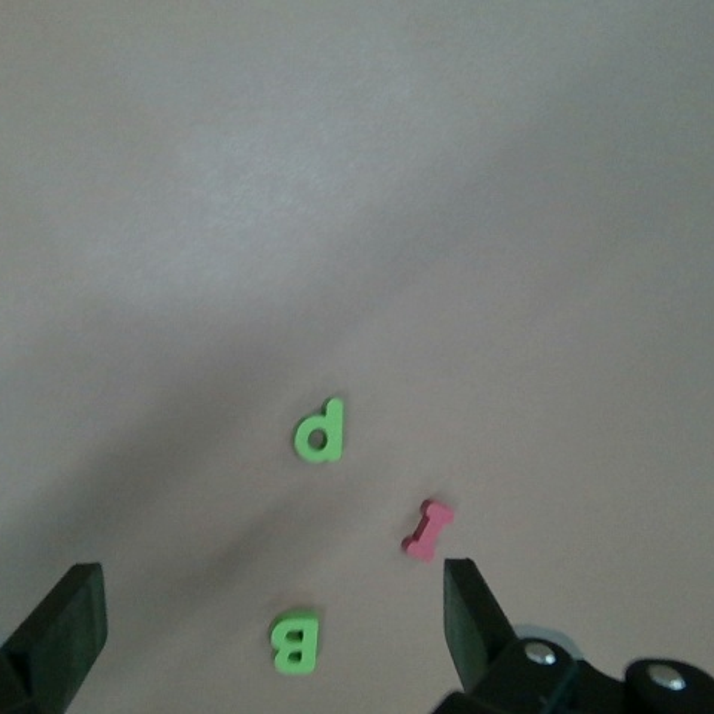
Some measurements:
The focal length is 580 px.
In the wrist camera's image, what's the vertical gap between the green letter at (329,424) and the gripper's pointing direction? Answer in a sentence.
Answer: It's 1.2 cm up.
need to line the fingers up with the green letter at (329,424), which way, left or right? Answer in a sentence.
Answer: It's right for the green letter at (329,424).
What is the forward (approach-axis) distance from the jaw tips to the green letter at (329,424)? Tell me briefly.
Answer: The green letter at (329,424): 13.1 cm.
